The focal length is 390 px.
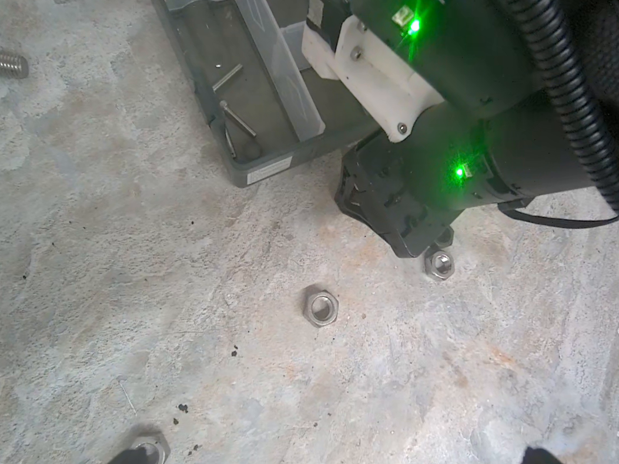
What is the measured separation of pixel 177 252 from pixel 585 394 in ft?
1.16

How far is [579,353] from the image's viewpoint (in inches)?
12.99

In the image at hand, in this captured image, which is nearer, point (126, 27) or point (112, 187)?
point (112, 187)

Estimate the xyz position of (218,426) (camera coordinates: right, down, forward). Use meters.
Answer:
(-0.059, 0.122, 0.267)

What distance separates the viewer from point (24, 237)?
10.65 inches

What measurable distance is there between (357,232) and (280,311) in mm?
84

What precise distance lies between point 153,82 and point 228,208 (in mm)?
106

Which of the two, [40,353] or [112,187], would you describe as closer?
[40,353]

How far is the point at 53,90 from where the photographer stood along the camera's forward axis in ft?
0.96

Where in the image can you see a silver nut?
(149, 454)

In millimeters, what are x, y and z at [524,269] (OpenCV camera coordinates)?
(191, 32, 337)

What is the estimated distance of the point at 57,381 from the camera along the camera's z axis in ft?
0.84

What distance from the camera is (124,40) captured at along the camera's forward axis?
0.31 m

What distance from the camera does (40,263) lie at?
0.27 m

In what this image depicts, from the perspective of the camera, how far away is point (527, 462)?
0.284ft

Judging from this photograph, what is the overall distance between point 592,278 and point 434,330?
0.560ft

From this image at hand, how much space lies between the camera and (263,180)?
1.012 ft

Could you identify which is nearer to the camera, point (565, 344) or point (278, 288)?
point (278, 288)
